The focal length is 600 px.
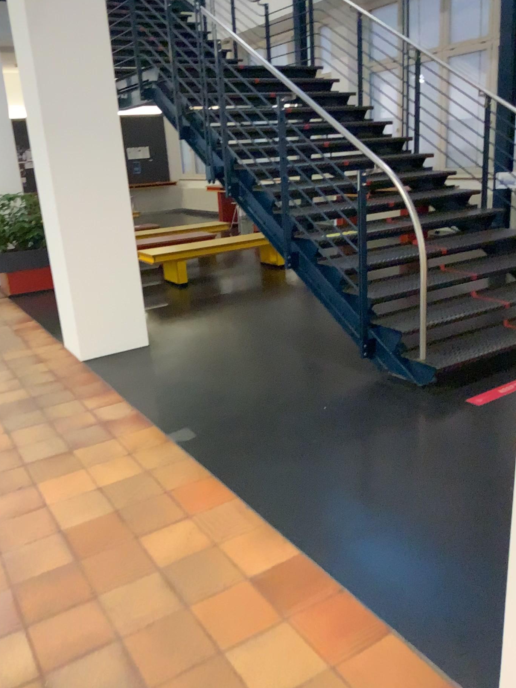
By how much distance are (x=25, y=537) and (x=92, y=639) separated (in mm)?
747

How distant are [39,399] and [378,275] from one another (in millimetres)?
2557

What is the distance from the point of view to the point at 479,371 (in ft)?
13.4

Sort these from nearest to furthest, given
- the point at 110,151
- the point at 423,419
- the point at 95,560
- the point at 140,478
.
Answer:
the point at 95,560
the point at 140,478
the point at 423,419
the point at 110,151

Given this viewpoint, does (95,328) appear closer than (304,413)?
No

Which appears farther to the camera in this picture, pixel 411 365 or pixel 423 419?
pixel 411 365

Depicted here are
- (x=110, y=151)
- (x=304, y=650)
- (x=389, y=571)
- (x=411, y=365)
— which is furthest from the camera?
(x=110, y=151)

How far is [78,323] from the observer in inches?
188

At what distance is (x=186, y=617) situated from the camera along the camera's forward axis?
2.07 meters

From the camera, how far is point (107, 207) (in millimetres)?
4672

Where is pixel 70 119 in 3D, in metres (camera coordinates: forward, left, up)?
(4.40, 1.40, 1.67)

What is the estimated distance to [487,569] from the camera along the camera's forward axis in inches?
86.6

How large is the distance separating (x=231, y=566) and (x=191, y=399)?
5.59 ft

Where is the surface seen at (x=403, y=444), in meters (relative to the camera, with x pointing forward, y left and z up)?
(3.16, -0.76, -0.53)

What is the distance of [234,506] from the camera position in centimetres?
271

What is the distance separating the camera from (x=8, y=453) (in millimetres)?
3340

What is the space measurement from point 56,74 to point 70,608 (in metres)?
3.73

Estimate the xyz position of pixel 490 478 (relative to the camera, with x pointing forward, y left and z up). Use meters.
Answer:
(2.78, -1.07, -0.62)

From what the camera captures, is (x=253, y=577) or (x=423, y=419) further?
(x=423, y=419)

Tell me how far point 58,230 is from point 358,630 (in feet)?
12.2

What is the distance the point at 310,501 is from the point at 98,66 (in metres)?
3.49

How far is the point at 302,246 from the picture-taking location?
472 cm

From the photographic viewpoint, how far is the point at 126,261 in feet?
16.0
